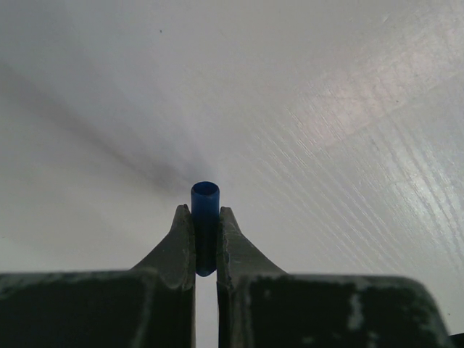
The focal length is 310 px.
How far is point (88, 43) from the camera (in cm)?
11.5
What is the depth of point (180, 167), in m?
0.149
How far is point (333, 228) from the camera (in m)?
0.167
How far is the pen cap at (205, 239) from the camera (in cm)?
11.7
